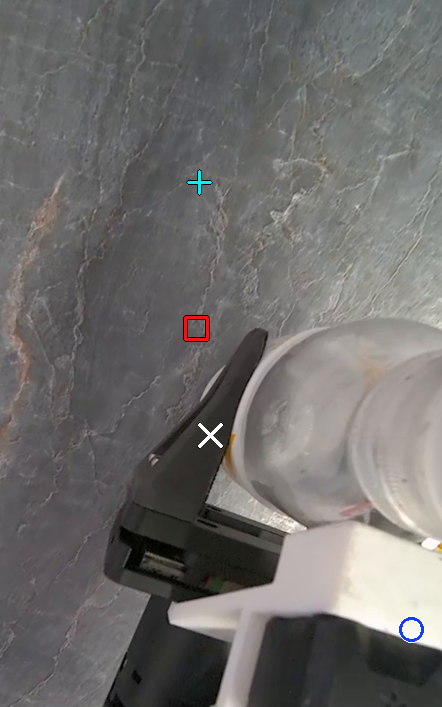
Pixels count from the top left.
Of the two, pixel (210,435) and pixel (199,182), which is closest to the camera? pixel (210,435)
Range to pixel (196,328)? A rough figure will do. ~12 inches
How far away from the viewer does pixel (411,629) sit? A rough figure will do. ~4 inches
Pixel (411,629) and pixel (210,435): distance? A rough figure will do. ~4 inches
